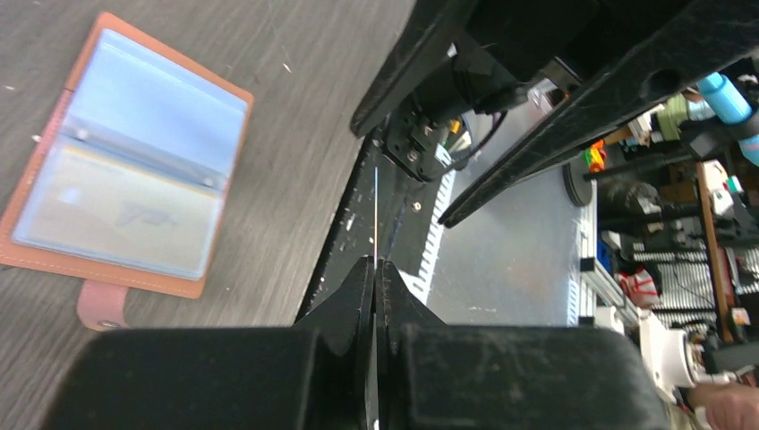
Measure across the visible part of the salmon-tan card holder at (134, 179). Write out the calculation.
Real span: about 17.2 cm
Edges: (78, 302), (194, 61)
Span in the image = sqrt((194 - 78)^2 + (302 - 61)^2) = 267 px
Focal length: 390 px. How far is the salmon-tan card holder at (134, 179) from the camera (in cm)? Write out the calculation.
Distance from the camera = focal length * real span / span in the image = 390 * 17.2 / 267 = 25.1 cm
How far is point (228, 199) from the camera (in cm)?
27.8
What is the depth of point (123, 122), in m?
0.232
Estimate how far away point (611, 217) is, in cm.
325.8
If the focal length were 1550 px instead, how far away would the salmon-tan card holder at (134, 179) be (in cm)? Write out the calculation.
Distance from the camera = focal length * real span / span in the image = 1550 * 17.2 / 267 = 99.9 cm
